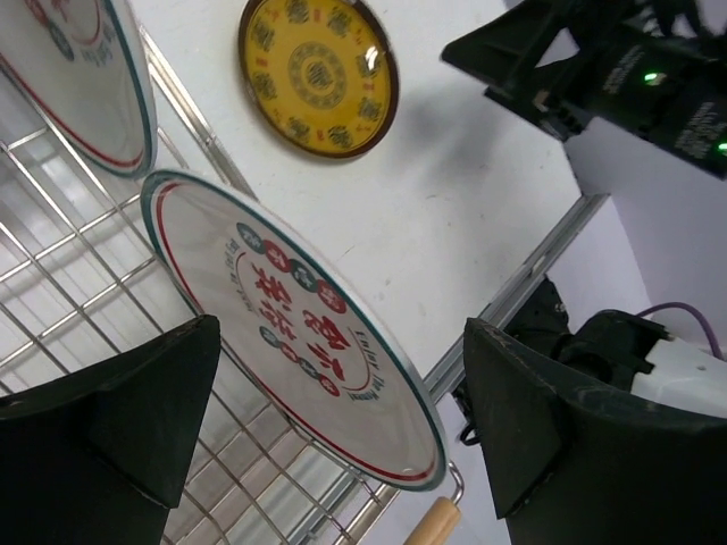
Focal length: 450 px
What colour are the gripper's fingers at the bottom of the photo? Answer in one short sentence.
The gripper's fingers are black.
i need the depth for the wooden handle near column 431, row 526
Reply in plain English.
Roughly 22.2 centimeters.
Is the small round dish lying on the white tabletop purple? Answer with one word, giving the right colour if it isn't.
Yellow
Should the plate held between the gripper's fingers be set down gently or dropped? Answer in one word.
Gently
